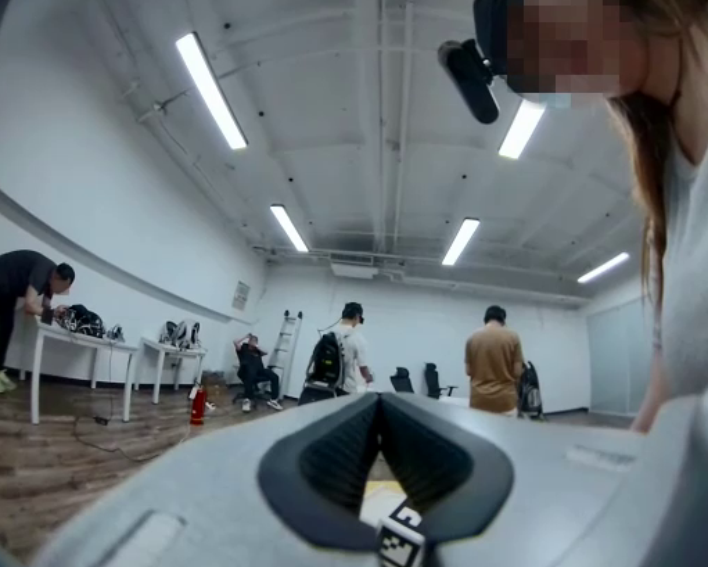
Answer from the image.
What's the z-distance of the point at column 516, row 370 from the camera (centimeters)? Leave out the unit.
117.4
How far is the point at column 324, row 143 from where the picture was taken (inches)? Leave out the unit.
86.6
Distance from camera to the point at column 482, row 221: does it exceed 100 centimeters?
Yes
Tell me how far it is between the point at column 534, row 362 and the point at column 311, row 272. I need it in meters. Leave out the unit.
5.037
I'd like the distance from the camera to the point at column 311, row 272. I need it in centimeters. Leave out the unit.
439.7
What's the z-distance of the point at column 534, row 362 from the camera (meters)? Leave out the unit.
3.221
